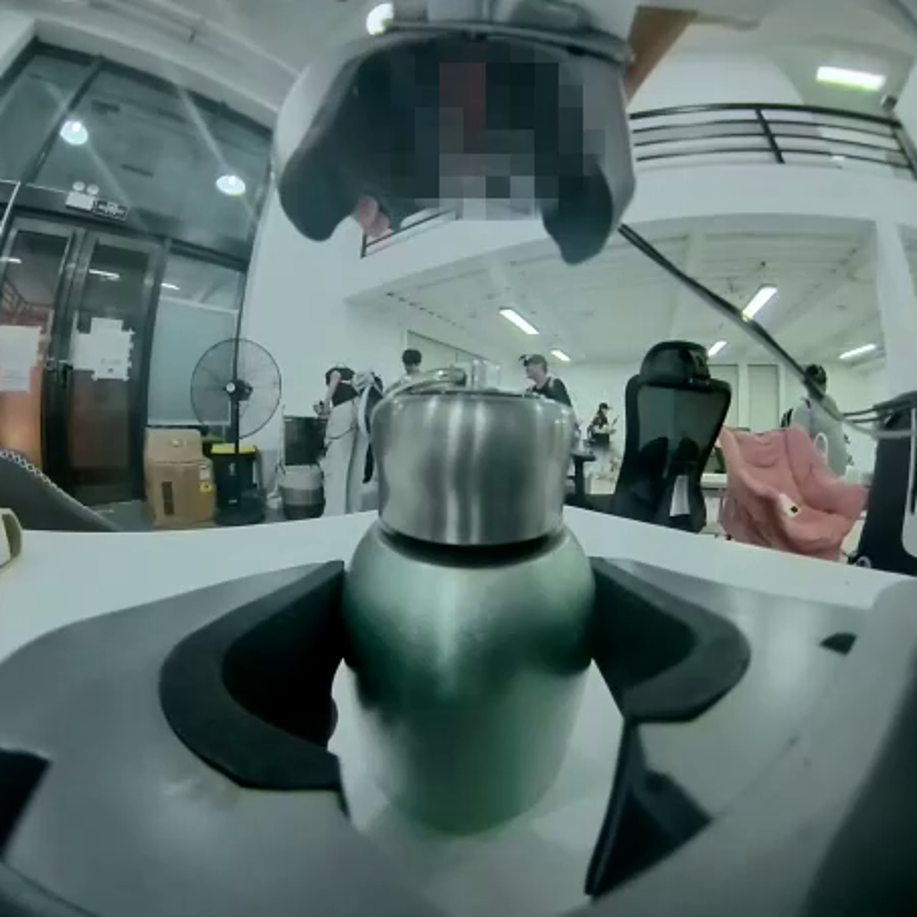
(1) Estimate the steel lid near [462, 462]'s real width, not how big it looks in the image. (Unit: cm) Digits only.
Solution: 5.1
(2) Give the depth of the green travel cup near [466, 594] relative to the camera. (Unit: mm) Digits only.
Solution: 66
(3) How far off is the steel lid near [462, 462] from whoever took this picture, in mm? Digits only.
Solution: 69
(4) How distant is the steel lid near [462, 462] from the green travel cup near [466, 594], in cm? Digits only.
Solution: 3.1
